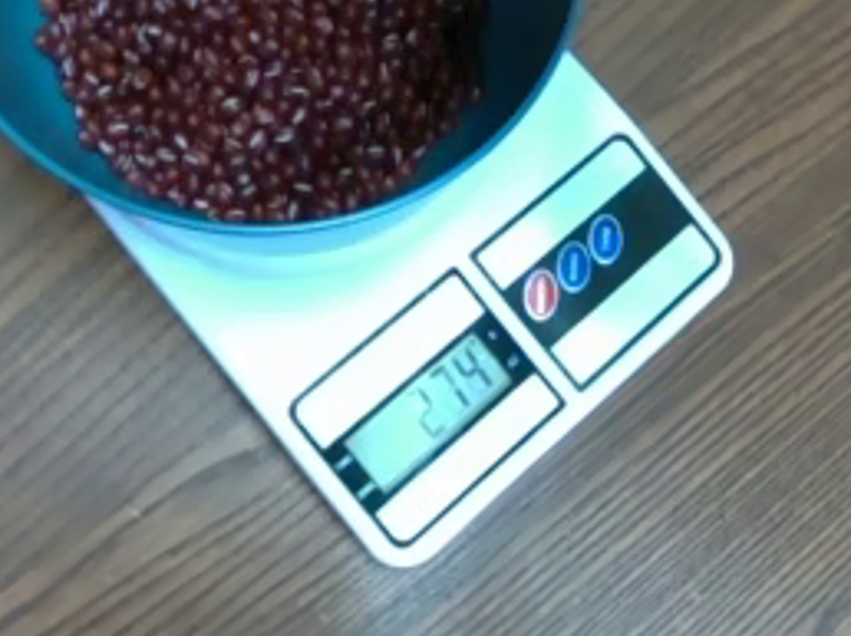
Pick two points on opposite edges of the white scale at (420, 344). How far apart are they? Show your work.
Actual size ~ 15.1 cm
Opposite edges: (244, 397), (612, 103)
Size in the image = sqrt((612 - 244)**2 + (397 - 103)**2) = 471 px
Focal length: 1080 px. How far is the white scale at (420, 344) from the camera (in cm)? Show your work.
Depth = focal length * actual size / size in the image = 1080 * 15.1 / 471 = 34.6 cm
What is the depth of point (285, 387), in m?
0.318
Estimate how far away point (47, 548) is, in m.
0.316
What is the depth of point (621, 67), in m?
0.386
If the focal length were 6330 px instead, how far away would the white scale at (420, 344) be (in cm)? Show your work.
Depth = focal length * actual size / size in the image = 6330 * 15.1 / 471 = 202.9 cm
